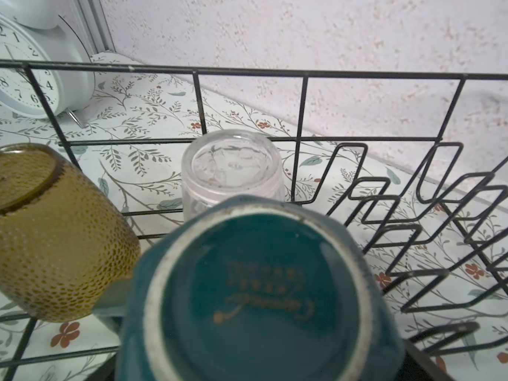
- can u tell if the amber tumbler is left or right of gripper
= left
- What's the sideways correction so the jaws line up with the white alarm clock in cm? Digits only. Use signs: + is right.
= -25.5
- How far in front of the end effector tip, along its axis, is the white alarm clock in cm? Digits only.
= 23.0
